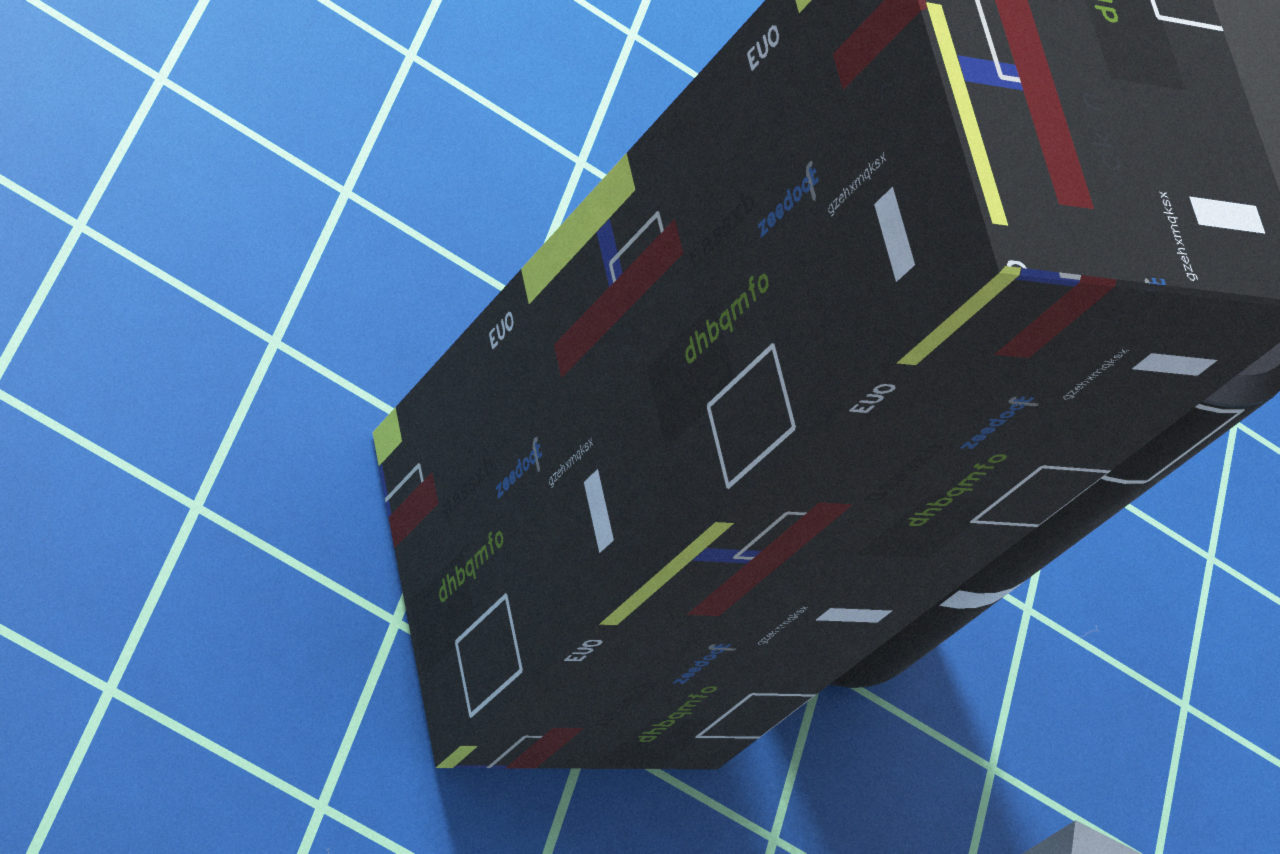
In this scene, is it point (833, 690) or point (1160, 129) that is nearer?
point (1160, 129)

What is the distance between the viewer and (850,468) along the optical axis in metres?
0.491

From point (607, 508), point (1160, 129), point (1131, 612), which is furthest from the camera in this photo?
point (1131, 612)

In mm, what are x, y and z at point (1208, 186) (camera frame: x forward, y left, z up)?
(474, -90, 38)

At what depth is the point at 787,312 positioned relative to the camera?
1.591 feet

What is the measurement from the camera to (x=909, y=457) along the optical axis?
492 millimetres

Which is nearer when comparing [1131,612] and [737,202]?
[737,202]

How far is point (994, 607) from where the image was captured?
67.4 centimetres

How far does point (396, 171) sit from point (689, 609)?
0.158m

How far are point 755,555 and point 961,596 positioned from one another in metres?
0.098

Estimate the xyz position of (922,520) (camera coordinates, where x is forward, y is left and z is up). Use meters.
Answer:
(0.516, -0.049, -0.016)

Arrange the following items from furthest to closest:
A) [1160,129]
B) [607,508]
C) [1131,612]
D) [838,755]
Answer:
[1131,612] > [838,755] > [607,508] > [1160,129]

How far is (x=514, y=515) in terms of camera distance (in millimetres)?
556

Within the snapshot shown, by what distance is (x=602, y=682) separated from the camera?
1.816 ft

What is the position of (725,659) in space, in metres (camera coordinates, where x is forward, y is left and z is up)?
(0.556, -0.016, -0.043)

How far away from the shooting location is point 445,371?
582 millimetres

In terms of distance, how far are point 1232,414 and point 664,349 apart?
110mm

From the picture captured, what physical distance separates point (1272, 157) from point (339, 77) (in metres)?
0.288

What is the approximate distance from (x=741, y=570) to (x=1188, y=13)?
0.122 m

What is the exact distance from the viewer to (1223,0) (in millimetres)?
837

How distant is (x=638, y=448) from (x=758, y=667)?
64 millimetres

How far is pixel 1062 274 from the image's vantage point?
0.445 metres
